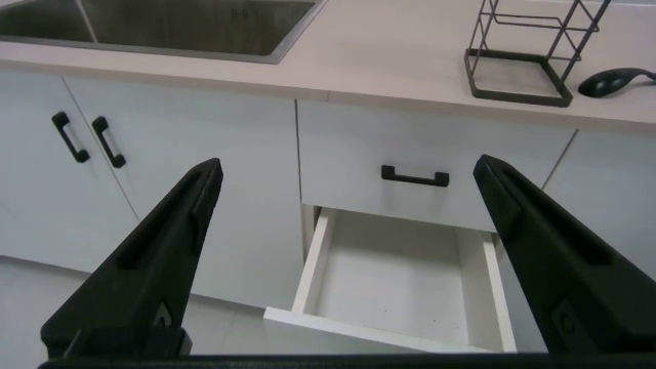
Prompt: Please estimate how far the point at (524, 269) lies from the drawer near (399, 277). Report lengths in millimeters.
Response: 640mm

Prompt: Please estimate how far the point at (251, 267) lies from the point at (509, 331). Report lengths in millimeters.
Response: 538mm

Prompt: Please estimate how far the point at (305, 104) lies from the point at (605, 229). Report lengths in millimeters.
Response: 518mm

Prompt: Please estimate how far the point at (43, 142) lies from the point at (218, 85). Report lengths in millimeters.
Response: 443mm

